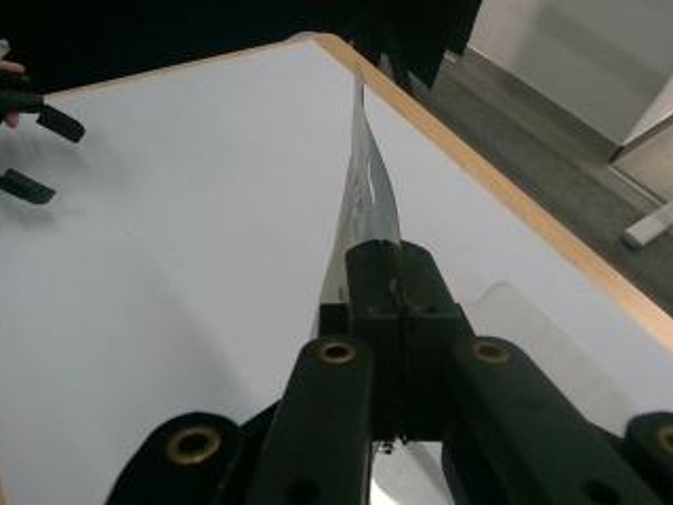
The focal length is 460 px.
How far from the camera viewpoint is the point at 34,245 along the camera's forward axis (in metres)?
0.410

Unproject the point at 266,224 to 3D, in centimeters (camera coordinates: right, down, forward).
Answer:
(-6.9, -2.8, 45.5)

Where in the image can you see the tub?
[533,348]

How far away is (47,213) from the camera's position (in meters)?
0.431

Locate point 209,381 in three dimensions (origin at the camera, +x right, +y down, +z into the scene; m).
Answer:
(-0.099, 0.100, 0.356)

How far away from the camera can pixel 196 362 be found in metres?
0.364

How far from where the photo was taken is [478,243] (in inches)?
18.60

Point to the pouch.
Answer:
(364,198)

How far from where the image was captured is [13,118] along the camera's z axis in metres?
0.433

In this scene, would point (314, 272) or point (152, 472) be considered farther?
point (314, 272)

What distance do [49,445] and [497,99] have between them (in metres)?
1.809

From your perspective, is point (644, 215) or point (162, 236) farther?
point (644, 215)

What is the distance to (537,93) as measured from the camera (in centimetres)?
169.9

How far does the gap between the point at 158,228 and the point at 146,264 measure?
0.136 feet

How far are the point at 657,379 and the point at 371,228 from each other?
16.35 inches

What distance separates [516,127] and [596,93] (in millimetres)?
275

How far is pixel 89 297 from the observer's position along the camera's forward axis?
386mm

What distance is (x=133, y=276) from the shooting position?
1.321ft

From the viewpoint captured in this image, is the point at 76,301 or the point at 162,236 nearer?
the point at 76,301
